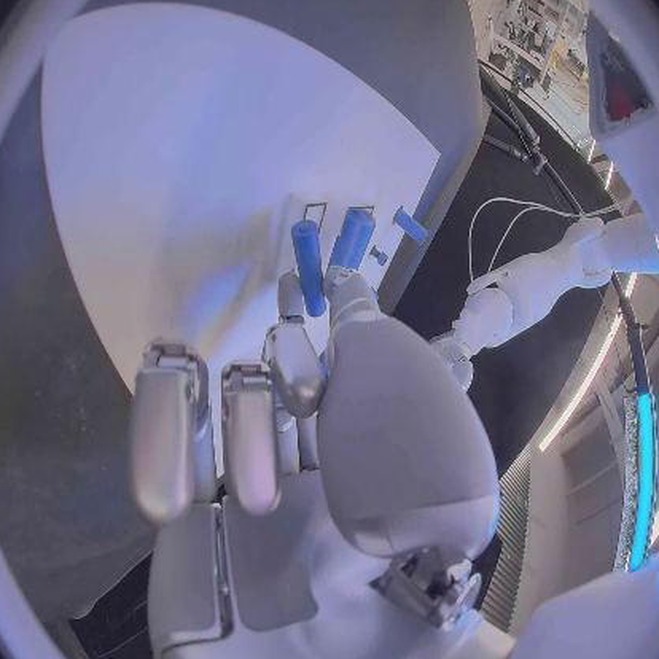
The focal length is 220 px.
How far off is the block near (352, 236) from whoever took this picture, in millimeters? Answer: 150 mm
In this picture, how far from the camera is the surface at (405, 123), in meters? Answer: 0.156 m
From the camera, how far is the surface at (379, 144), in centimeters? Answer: 14.9 cm
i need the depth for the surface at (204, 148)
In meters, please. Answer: 0.066 m
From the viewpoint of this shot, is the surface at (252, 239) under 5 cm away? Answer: No
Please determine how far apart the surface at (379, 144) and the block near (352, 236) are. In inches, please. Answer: 2.8 in
